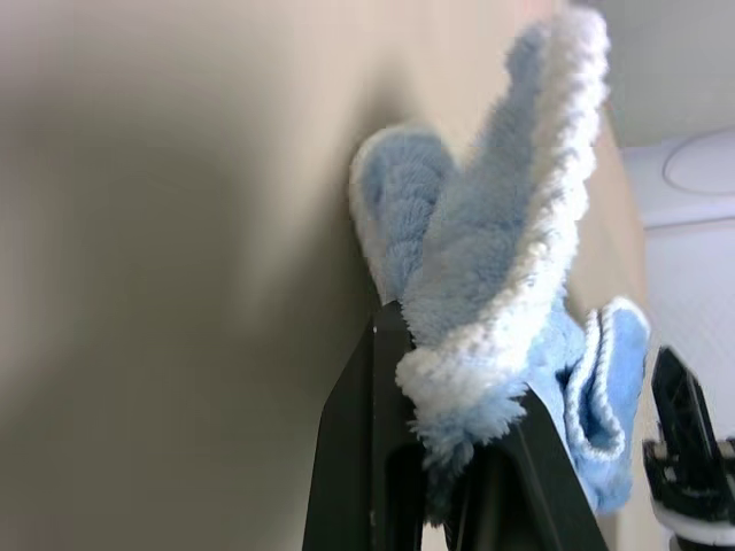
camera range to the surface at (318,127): 12.5 cm
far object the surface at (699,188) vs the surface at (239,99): the surface at (699,188)
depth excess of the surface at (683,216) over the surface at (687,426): 58.6 cm
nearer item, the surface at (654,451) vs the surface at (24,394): the surface at (24,394)
